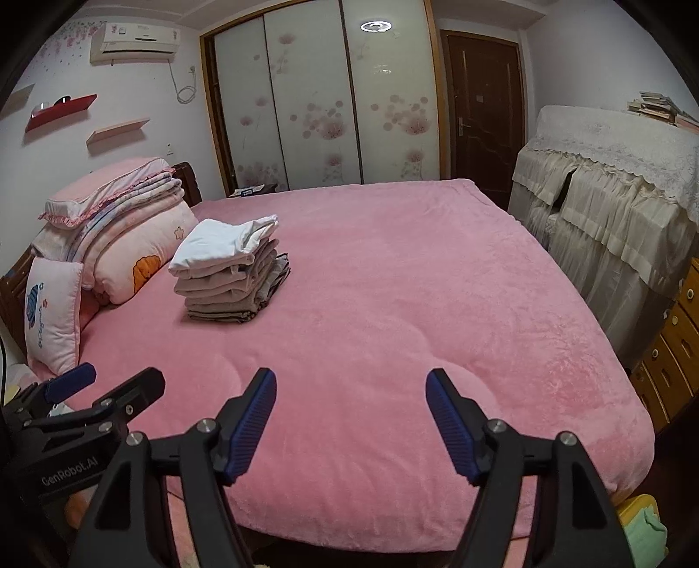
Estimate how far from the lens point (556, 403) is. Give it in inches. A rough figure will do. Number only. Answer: 13
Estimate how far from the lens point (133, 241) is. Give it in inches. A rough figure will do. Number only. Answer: 31
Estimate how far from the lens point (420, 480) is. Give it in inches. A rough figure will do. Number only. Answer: 10
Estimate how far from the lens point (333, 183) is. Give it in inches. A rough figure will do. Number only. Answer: 89
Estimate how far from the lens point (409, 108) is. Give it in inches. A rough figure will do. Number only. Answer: 70
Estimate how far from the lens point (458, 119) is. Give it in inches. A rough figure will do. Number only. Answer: 86
